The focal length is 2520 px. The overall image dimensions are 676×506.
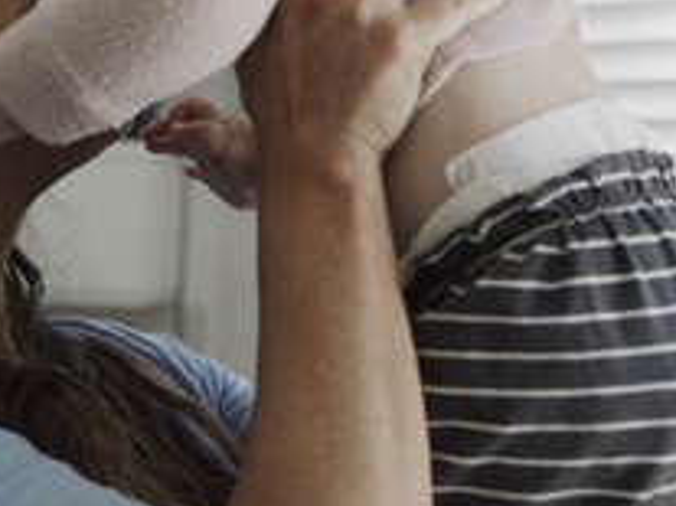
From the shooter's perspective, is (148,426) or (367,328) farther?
(148,426)

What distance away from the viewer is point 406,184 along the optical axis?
4.33ft

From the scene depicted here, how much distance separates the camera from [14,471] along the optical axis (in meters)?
1.17

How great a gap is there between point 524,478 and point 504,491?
1 cm

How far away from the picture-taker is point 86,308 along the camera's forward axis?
12.4ft

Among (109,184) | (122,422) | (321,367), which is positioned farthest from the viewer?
(109,184)

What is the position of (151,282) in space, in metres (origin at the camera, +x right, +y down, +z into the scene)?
(-0.28, 0.04, 3.76)

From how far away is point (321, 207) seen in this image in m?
1.18

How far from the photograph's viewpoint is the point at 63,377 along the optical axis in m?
1.36

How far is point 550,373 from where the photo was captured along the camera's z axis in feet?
4.17

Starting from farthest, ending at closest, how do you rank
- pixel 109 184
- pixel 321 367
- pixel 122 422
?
pixel 109 184 > pixel 122 422 > pixel 321 367

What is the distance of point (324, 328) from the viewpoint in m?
1.15

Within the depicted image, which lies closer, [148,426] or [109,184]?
[148,426]

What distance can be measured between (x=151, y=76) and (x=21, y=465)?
20 centimetres

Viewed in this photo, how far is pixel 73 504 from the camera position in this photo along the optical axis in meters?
1.15

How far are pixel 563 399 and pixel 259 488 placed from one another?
8.5 inches

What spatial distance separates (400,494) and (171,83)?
0.25 m

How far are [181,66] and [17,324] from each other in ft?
1.12

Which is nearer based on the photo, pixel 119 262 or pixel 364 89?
pixel 364 89

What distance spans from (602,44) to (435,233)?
2.15m

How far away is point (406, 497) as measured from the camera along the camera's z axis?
3.72 feet

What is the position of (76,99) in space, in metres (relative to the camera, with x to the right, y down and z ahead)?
(-0.13, -0.08, 1.24)

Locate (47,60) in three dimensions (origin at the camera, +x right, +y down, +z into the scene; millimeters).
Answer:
(-143, -95, 1236)
